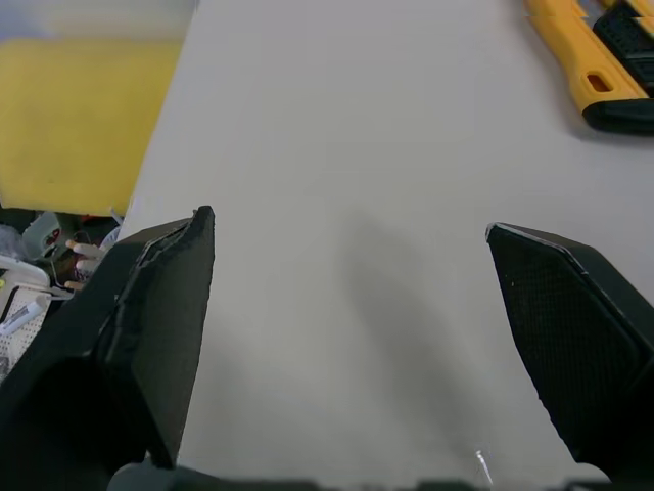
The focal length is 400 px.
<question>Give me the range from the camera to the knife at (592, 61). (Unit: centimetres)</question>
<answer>approx. 15.9 centimetres</answer>
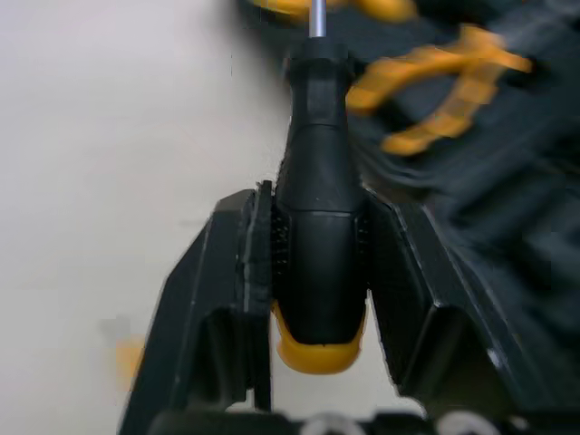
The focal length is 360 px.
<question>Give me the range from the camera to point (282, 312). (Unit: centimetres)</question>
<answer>approx. 7.8 centimetres</answer>
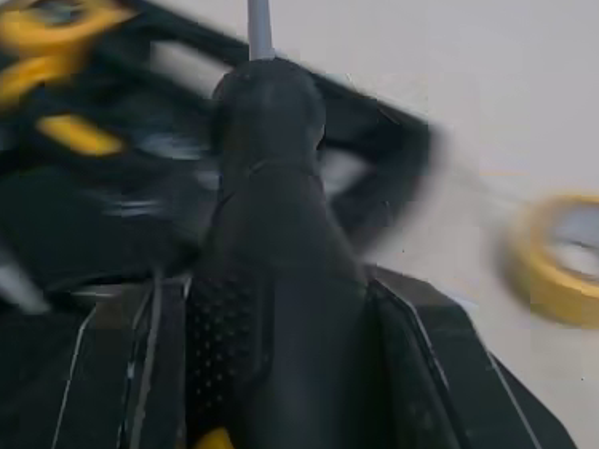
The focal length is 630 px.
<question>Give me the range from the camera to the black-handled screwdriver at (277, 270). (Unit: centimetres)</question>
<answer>approx. 8.2 centimetres</answer>
